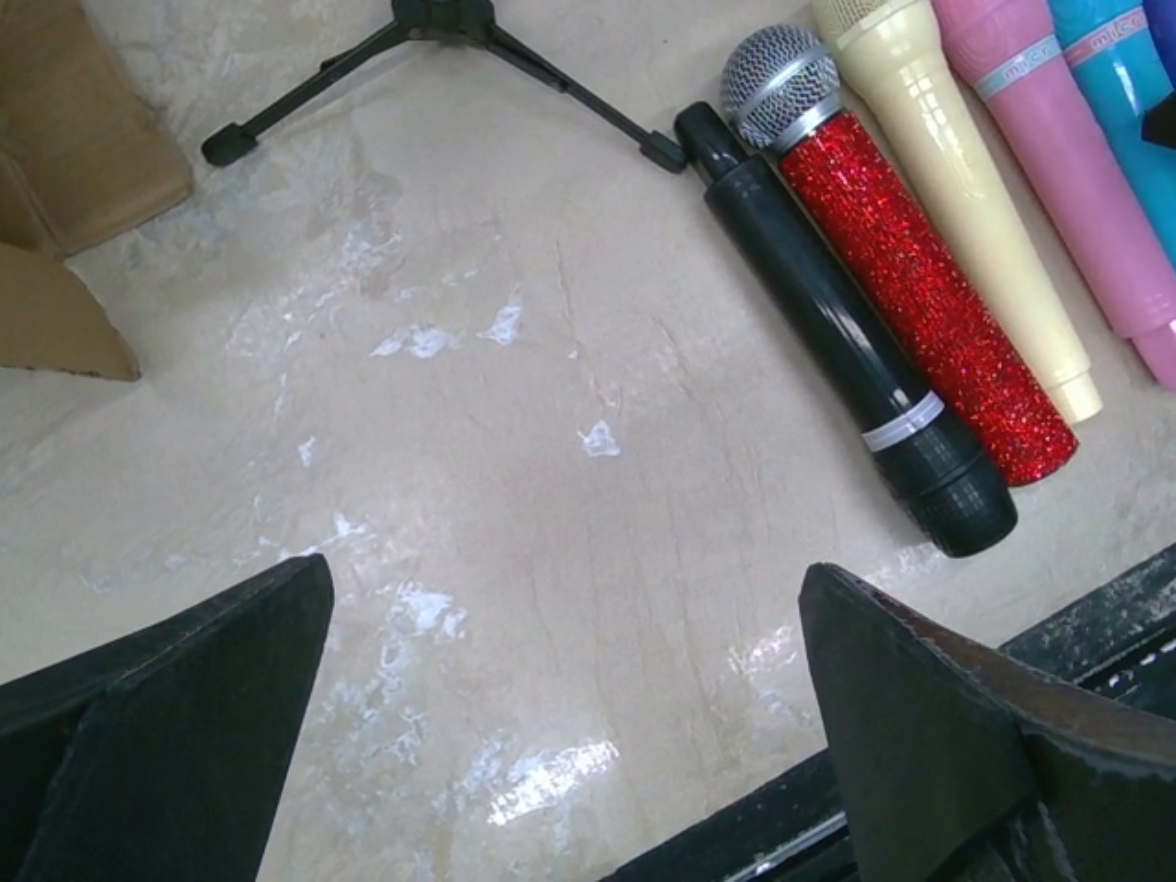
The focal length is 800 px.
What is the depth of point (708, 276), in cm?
37.3
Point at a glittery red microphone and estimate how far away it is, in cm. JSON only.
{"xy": [785, 114], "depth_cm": 33.5}
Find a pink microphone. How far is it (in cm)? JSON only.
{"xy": [1072, 192], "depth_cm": 35.7}
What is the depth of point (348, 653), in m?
0.359
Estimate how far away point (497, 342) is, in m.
0.366
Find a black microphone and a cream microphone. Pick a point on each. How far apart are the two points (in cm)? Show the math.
Black microphone: at (941, 478), depth ≈ 34.0 cm
Cream microphone: at (871, 45), depth ≈ 34.0 cm
Difference across the image ≈ 18.9 cm
Depth difference = 34.0 − 34.0 = 0.0 cm
Straight-line distance = √(difference across the image² + depth difference²) = √(18.9² + 0.0²) = 18.9 cm
